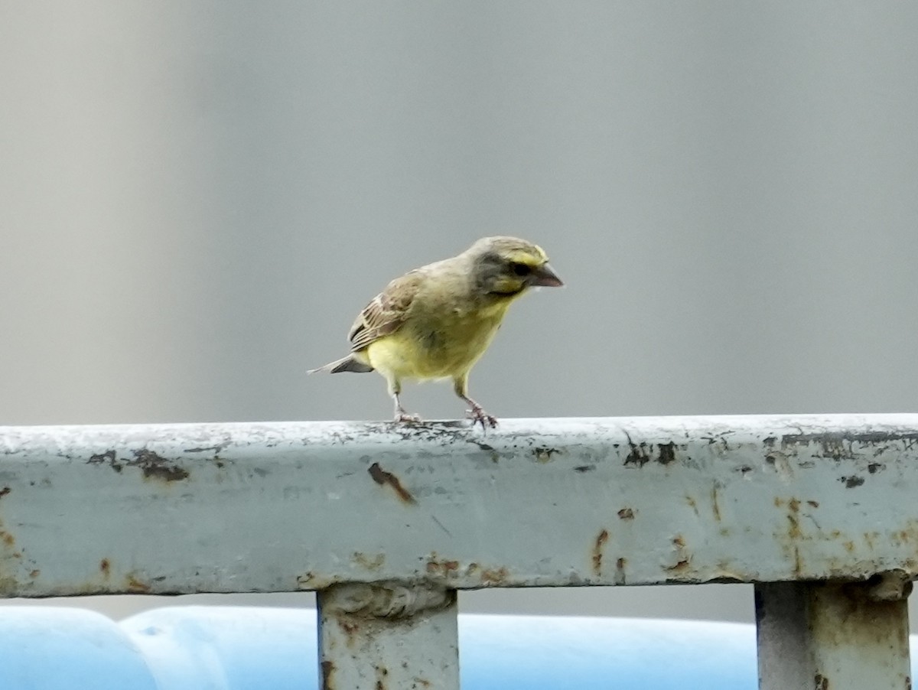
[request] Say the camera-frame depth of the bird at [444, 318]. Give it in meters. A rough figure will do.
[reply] 0.71
